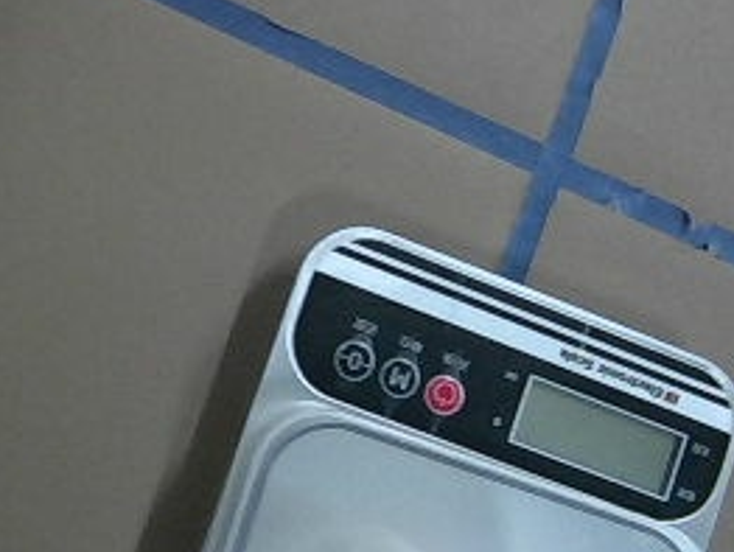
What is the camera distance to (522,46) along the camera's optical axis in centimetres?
42.1

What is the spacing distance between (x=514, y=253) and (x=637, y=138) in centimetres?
5.6

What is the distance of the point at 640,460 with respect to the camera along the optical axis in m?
0.410

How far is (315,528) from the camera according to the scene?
36.4 centimetres

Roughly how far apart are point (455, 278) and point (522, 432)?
0.166 feet

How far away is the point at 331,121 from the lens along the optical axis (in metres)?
0.402

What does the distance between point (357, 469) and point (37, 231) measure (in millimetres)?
115

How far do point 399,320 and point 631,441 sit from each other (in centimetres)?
8.2

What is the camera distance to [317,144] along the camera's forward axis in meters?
0.400

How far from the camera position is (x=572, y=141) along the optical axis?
0.425 m

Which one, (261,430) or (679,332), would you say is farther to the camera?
(679,332)

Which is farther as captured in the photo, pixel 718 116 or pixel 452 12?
pixel 718 116

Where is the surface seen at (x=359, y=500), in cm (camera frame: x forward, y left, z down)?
(36.8, 0.2, 6.3)

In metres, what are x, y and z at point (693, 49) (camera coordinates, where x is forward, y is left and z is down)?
(0.439, -0.104, -0.073)

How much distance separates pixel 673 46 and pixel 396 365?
143mm

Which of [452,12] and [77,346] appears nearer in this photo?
[77,346]

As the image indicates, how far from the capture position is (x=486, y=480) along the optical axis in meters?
0.379

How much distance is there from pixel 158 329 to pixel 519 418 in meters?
0.111

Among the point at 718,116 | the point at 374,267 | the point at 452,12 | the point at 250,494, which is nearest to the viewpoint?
the point at 250,494

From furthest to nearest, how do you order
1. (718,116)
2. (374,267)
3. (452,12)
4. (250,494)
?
(718,116)
(452,12)
(374,267)
(250,494)

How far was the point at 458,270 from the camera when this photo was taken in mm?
394

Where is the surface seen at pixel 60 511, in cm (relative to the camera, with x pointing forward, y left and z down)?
(37.4, 9.0, 6.9)

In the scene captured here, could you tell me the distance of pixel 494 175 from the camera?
1.369 feet
